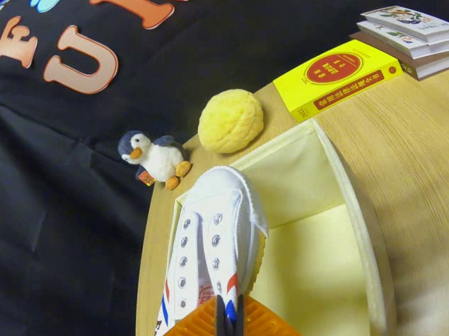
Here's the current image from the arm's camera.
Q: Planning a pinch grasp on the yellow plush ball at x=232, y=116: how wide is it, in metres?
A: 0.134 m
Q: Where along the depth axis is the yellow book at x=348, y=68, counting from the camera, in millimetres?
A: 339 mm
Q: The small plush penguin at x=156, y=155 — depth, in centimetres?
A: 60.1 cm
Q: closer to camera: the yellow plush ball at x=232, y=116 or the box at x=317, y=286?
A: The box
